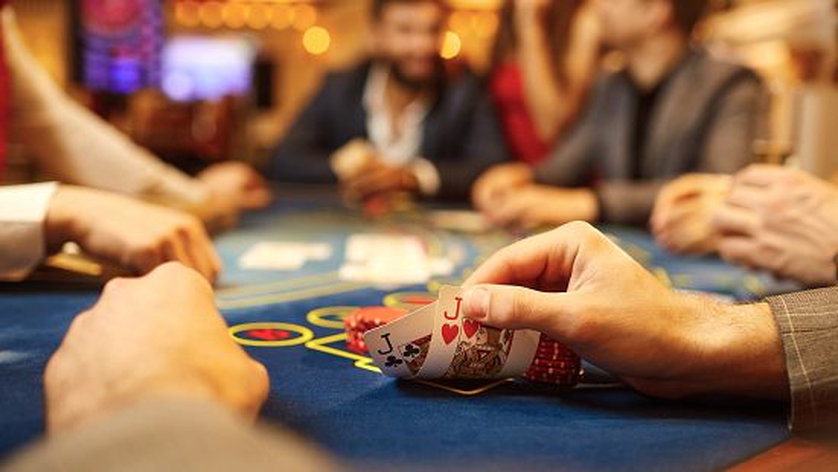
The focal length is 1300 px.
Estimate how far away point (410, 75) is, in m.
2.899
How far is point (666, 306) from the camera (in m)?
0.903
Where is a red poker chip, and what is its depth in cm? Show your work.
Pixel: (553, 381)
Edge pixels: (524, 378), (578, 381)
Apparent span = √((578 − 524)² + (381 − 378)²) = 54 px
Physical span ≈ 3.9 cm
Depth = focal length × physical span / apparent span = 1300 × 3.9 / 54 = 93.9 cm
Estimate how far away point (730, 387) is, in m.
0.914
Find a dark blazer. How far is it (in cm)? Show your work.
Pixel: (441, 142)
Edge pixels: (285, 136), (498, 133)
Apparent span = √((498 − 285)² + (136 − 133)²) = 213 px
Physical span ≈ 47.4 cm
Depth = focal length × physical span / apparent span = 1300 × 47.4 / 213 = 289.3 cm
